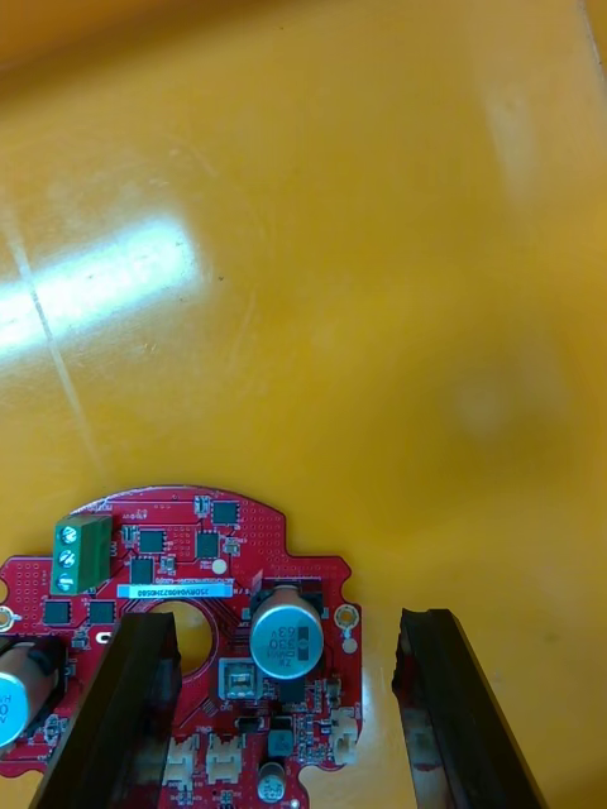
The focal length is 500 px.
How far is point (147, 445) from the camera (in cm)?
12.3
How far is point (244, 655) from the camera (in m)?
0.12
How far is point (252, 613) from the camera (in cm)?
12.1
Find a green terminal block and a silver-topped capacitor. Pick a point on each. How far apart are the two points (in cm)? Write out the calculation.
Green terminal block: at (82, 554), depth ≈ 11.0 cm
Silver-topped capacitor: at (285, 632), depth ≈ 10.6 cm
Gap in the image plane ≈ 4.7 cm
Depth gap = 11.0 - 10.6 = 0.4 cm
Straight-line distance = sqrt(gap in the image plane^2 + depth gap^2) = sqrt(4.7^2 + 0.4^2) = 4.7 cm
